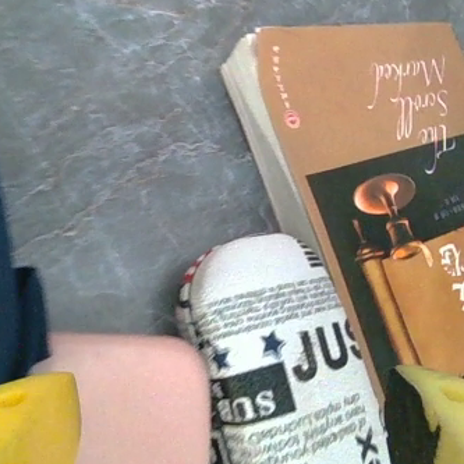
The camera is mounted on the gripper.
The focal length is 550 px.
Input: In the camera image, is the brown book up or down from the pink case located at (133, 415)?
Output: up
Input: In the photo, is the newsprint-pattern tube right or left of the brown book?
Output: left
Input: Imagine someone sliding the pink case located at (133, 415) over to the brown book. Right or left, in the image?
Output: right
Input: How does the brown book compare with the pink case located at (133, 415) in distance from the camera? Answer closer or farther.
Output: farther
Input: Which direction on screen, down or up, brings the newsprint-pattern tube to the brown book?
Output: up
